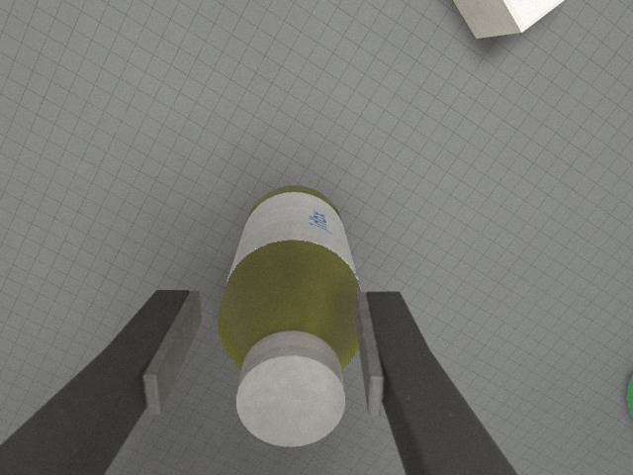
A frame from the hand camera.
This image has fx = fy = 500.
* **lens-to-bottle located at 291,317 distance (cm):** 15.2
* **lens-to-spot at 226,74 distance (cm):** 24.6
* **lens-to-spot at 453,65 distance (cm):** 24.9
